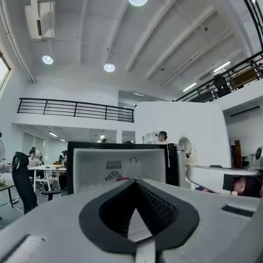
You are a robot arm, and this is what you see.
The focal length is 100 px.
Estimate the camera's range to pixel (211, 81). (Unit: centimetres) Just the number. 304.1
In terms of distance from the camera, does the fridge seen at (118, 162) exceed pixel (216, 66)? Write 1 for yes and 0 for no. 0
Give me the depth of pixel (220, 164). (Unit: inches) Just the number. 57.4
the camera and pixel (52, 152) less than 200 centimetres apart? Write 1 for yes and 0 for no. 0
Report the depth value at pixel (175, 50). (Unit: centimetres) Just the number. 377.2
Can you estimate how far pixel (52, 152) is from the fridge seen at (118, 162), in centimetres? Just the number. 564.3
